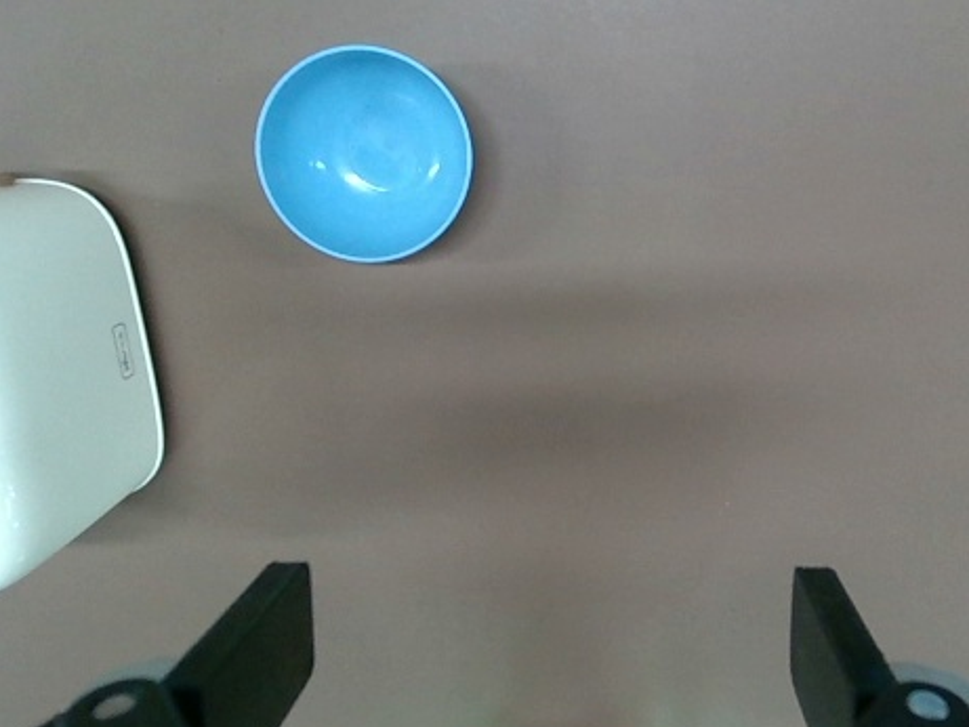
**Question:** Swinging the camera to the right, is the toaster lost from view later or earlier than the middle of the current shot?
**Answer:** Earlier.

**Question:** Sweeping sideways from the photo's centre, which direction gets you to the toaster before you hit the edge, right or left?
**Answer:** Left.

